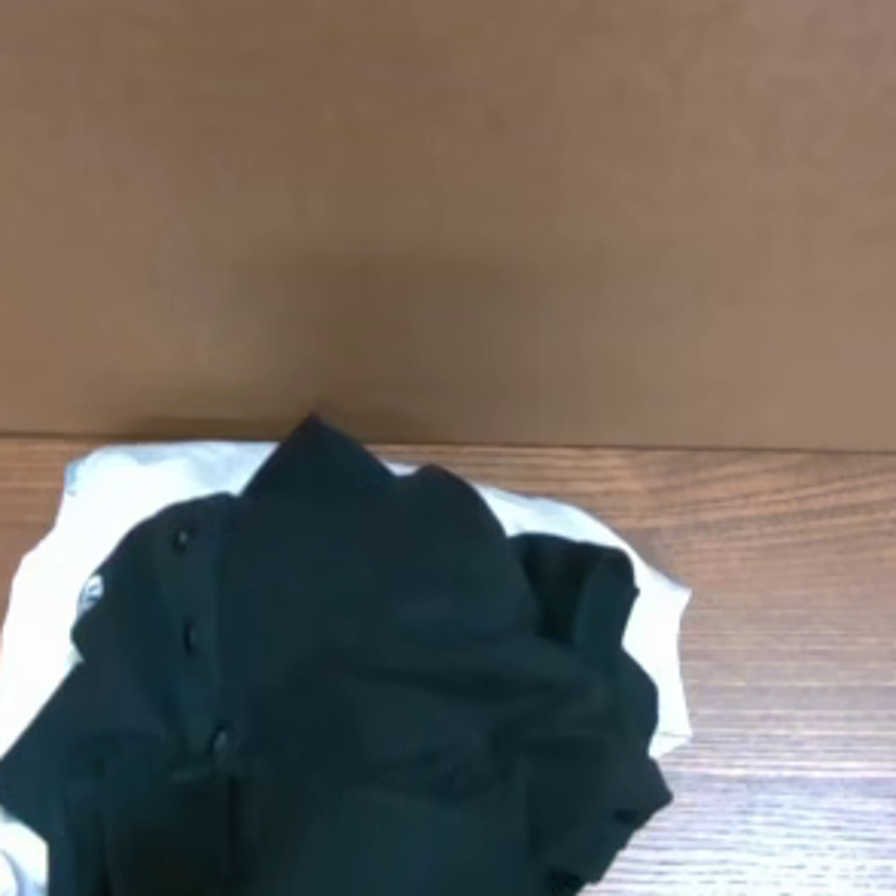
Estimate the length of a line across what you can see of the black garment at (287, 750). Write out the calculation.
True span ≈ 20.0 cm
Edge pixels: (67, 677), (610, 858)
Span in pixels = √((610 - 67)² + (858 - 677)²) = 572 px
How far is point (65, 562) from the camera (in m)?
0.389
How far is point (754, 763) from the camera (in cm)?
44.7
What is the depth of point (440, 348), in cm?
41.7
